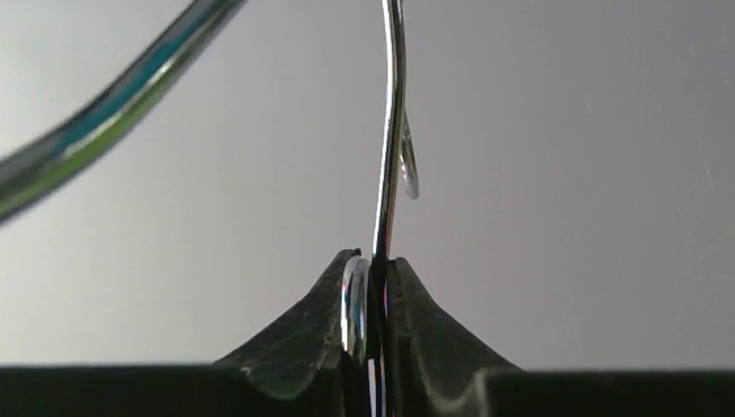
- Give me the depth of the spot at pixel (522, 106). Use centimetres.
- 46.4 centimetres
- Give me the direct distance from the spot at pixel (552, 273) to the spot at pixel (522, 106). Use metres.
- 0.139 metres
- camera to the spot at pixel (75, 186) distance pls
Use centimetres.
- 57.4 centimetres
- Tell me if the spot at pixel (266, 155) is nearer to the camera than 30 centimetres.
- No
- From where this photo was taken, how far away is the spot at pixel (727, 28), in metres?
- 0.431 metres
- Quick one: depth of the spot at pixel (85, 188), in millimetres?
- 571 millimetres
